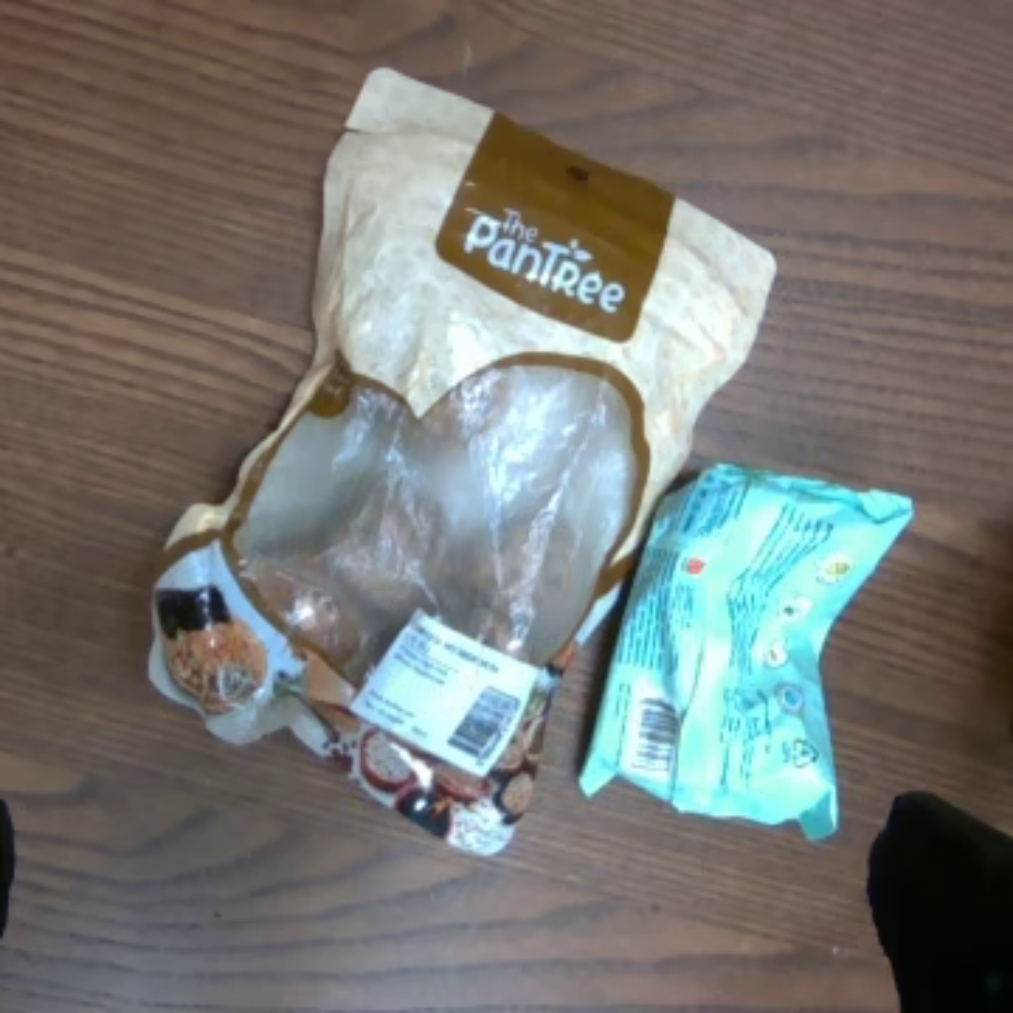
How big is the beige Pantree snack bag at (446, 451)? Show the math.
True size ≈ 21.1 cm
Endpoints: (310, 746), (582, 159)
Size in pixels = √((582 − 310)² + (746 − 159)²) = 647 px
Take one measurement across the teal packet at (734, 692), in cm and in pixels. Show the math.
True size ≈ 11.2 cm
Endpoints: (705, 814), (786, 477)
Size in pixels = √((786 − 705)² + (814 − 477)²) = 347 px
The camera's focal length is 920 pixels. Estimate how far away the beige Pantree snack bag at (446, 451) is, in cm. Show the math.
Depth = focal length × true size ÷ size in pixels = 920 × 21.1 ÷ 647 = 30.0 cm
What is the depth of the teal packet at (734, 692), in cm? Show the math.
Depth = focal length × true size ÷ size in pixels = 920 × 11.2 ÷ 347 = 29.7 cm
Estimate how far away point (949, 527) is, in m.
0.327
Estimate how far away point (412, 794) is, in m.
0.288
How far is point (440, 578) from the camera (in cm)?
28.0
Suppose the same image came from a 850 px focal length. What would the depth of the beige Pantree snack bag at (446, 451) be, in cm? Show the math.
Depth = focal length × true size ÷ size in pixels = 850 × 21.1 ÷ 647 = 27.7 cm
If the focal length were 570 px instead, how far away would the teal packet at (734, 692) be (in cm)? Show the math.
Depth = focal length × true size ÷ size in pixels = 570 × 11.2 ÷ 347 = 18.4 cm
